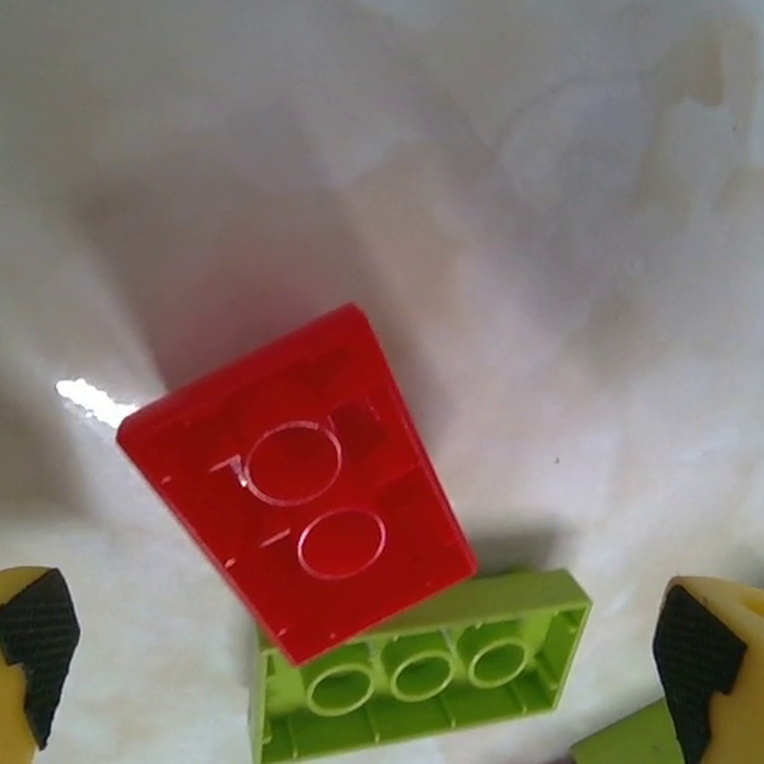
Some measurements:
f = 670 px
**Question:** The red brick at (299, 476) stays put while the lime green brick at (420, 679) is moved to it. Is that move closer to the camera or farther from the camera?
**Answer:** closer

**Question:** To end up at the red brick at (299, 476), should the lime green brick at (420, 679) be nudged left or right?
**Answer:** left

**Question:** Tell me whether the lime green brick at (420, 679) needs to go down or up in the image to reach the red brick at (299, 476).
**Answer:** up

